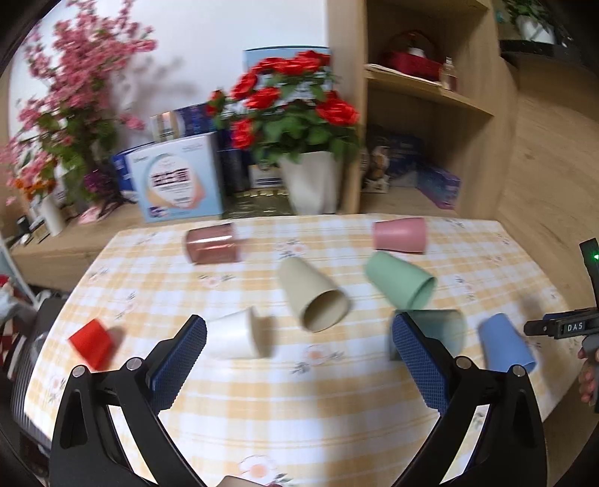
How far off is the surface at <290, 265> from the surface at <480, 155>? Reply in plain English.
The Euclidean distance from the surface at <480, 155> to the surface at <290, 265> measures 25.7 in.
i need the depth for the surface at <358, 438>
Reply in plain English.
The camera is separated from the surface at <358, 438> by 7.0 in.
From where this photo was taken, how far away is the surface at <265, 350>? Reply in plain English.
The surface at <265, 350> is at a depth of 11.0 in.
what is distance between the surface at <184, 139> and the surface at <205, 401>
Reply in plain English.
Taking depth into account, the surface at <184, 139> and the surface at <205, 401> are 23.2 in apart.
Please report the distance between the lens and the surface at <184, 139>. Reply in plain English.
The surface at <184, 139> appears at a camera distance of 20.1 in.
